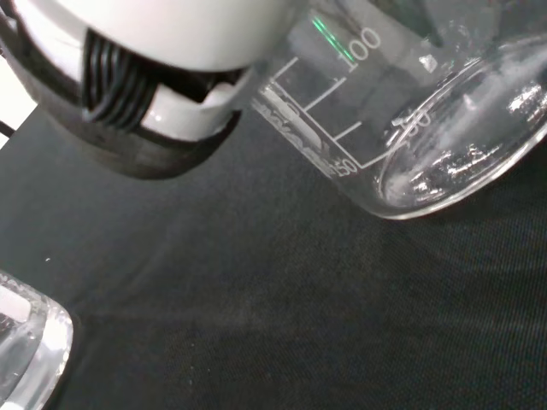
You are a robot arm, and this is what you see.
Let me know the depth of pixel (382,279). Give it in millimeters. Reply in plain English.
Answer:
131 millimeters from the camera.
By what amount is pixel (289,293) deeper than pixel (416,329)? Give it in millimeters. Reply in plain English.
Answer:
by 32 millimeters
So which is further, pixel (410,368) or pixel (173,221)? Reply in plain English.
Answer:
Pixel (173,221) is the farther one.
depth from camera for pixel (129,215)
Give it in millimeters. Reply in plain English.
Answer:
251 millimeters.
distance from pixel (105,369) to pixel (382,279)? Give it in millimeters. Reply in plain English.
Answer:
That's roughly 105 millimeters.
